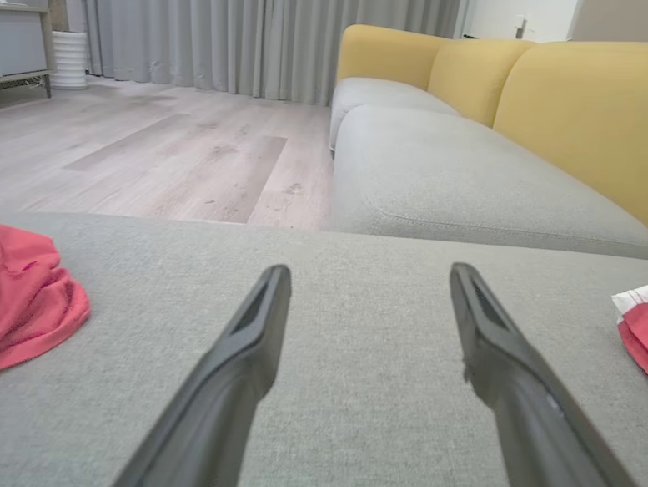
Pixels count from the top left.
The surface at column 150, row 40 has a depth from the camera of 3.48 m.
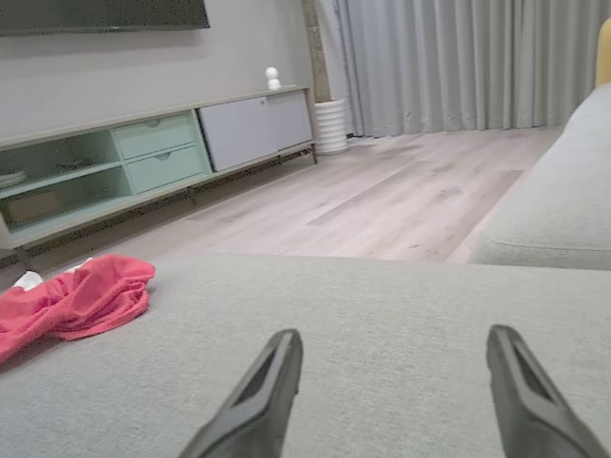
The surface at column 414, row 430 has a depth from the camera of 0.23 m.
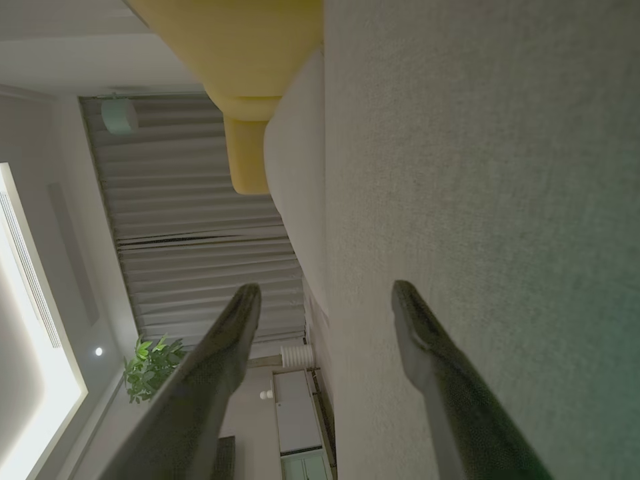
The surface at column 113, row 103 has a depth from the camera of 2.85 m.
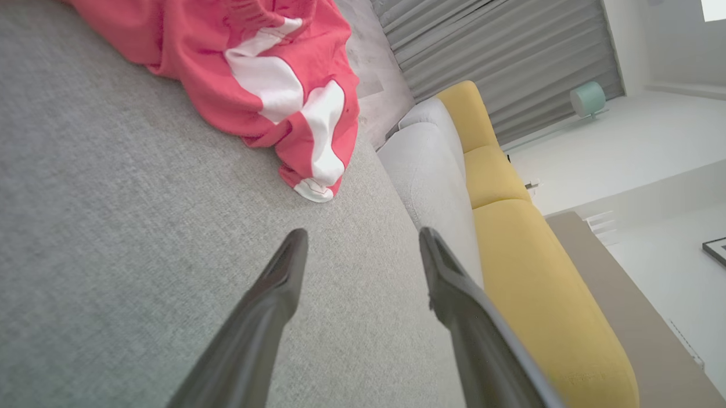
The surface at column 507, row 271 has a depth from the camera of 1.11 m.
